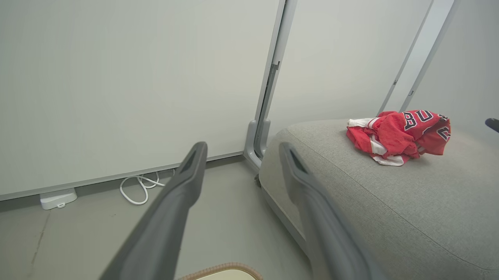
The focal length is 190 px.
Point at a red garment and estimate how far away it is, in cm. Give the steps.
Position in the image: (397, 135)
Opposite edges: (397, 112), (400, 165)
Apparent span = √((400 − 397)² + (165 − 112)²) = 53 px
Actual span ≈ 12.3 cm
Distance from the camera = focal length × actual span / apparent span = 190 × 12.3 / 53 = 44.1 cm
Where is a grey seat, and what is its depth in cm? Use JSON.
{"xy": [420, 206], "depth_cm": 33.7}
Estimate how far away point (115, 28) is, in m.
0.462
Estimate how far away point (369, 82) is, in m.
1.178
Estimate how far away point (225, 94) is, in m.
0.715
